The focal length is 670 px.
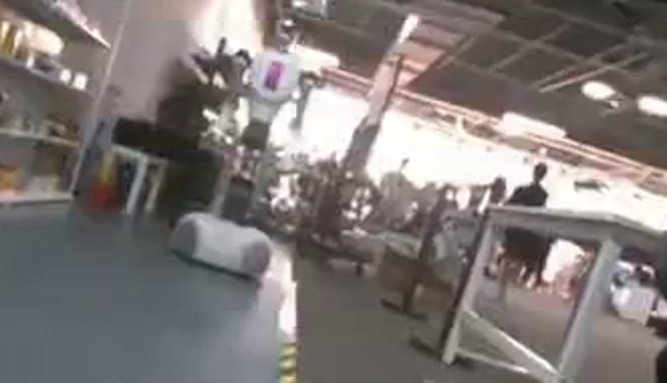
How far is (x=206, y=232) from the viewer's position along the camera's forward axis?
12.742 feet

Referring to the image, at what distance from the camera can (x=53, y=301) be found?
219.8 centimetres

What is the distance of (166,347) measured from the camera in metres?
2.043

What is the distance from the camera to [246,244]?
12.892 feet

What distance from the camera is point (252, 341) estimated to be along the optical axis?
8.235 ft

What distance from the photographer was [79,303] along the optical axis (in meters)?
2.276

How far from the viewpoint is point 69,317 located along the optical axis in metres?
2.055
